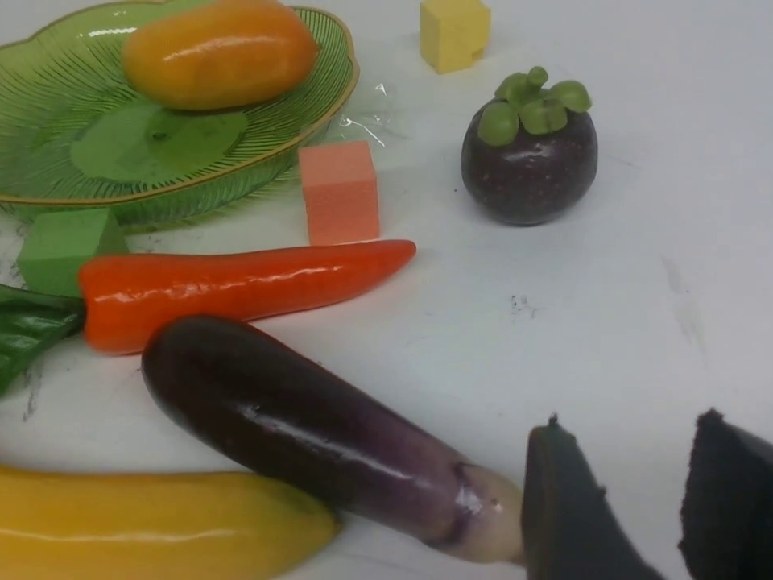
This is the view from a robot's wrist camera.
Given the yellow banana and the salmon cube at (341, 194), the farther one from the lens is the salmon cube.
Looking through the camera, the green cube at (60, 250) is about thirty-two centimetres away.
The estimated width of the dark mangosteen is six centimetres.
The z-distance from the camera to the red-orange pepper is thirty-one centimetres.
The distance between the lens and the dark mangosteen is thirty-three centimetres.
